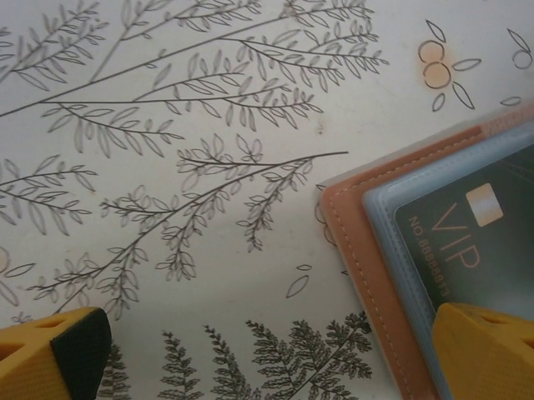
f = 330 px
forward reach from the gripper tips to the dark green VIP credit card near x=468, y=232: 1.5 cm
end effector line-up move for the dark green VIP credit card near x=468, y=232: right 5.9 cm, then up 2.1 cm
